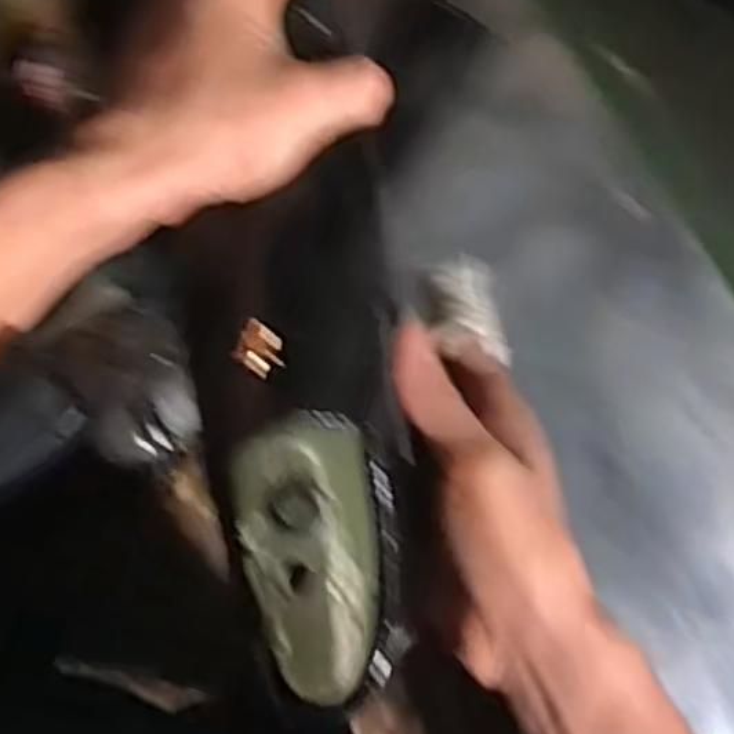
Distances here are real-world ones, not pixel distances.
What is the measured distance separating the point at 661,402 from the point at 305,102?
15.75 inches

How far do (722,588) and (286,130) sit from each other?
0.456m

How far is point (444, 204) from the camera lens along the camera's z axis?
66.2 centimetres

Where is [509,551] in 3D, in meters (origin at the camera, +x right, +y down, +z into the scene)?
(0.052, 0.064, 0.358)

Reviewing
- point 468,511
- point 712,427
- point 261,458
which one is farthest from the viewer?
point 712,427

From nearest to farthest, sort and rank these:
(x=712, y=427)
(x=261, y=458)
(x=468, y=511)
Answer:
(x=261, y=458)
(x=468, y=511)
(x=712, y=427)

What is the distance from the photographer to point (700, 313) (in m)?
0.652

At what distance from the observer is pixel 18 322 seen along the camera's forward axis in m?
0.315

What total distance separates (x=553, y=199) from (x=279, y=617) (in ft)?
1.388

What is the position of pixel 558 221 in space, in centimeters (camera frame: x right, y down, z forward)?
(13.7, -10.7, 67.1)

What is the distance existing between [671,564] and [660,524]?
0.025 m

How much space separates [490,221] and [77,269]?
400mm

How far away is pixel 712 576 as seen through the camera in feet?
2.097

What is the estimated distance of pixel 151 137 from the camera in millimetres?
314

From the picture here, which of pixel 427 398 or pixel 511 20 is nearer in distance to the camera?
pixel 427 398

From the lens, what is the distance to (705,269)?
0.653 m

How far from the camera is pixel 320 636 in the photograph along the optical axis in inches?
13.49

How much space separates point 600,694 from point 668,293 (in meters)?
0.357

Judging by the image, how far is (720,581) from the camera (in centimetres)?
63.9

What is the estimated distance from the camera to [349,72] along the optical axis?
348mm

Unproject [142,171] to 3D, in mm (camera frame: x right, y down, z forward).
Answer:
(-77, -68, 316)

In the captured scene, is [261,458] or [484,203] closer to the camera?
[261,458]

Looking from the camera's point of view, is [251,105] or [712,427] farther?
[712,427]
